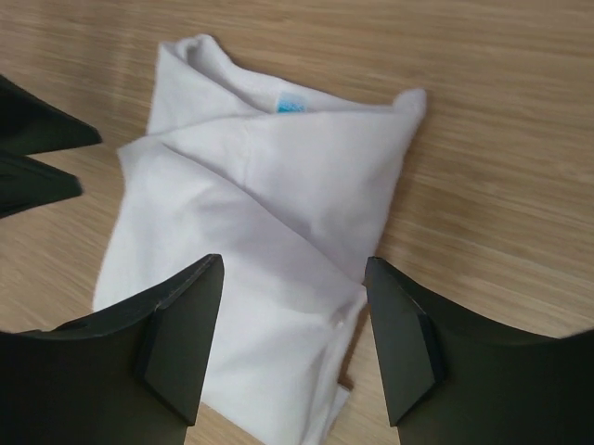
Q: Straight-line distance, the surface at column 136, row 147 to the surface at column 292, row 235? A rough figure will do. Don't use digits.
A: one hundred fifty-six millimetres
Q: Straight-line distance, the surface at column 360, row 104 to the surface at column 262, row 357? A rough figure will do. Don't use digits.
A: one hundred sixty millimetres
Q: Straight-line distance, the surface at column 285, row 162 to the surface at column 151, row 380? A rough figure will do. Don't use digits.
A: one hundred sixty-four millimetres
